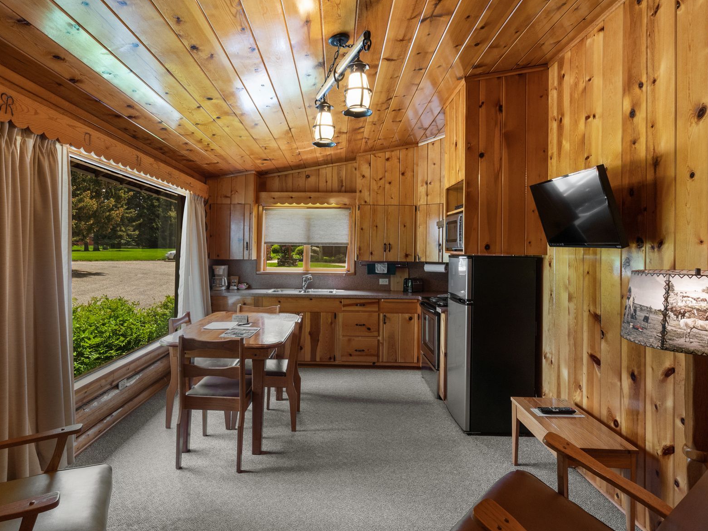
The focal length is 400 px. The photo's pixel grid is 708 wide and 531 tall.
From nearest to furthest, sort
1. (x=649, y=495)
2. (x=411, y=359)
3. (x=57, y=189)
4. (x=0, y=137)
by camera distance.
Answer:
(x=649, y=495)
(x=0, y=137)
(x=57, y=189)
(x=411, y=359)

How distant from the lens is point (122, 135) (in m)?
3.14

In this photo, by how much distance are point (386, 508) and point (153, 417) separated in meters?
2.13

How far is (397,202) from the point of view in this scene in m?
5.13

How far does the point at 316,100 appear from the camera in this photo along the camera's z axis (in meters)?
2.77

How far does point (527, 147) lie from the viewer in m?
3.13

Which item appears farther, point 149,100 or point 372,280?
point 372,280

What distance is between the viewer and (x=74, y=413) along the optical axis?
7.67 ft

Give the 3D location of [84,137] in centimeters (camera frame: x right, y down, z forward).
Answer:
(-175, -83, 254)

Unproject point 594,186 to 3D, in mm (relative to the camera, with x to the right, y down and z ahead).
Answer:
(1205, -396, 2096)

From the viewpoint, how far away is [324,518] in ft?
6.64

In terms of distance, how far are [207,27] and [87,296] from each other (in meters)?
2.19

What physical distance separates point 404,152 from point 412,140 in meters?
0.25

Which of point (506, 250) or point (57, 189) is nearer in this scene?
point (57, 189)

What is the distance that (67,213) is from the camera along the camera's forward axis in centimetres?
248

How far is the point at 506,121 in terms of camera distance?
3151 millimetres

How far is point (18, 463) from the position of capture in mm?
1946

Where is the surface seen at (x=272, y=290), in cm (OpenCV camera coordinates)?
(-109, 33, 532)

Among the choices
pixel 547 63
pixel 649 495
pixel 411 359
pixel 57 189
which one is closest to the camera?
pixel 649 495

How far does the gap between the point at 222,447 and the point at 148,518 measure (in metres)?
0.81

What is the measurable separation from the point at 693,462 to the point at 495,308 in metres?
1.64

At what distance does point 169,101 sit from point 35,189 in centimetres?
97

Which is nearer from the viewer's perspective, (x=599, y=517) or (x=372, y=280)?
(x=599, y=517)
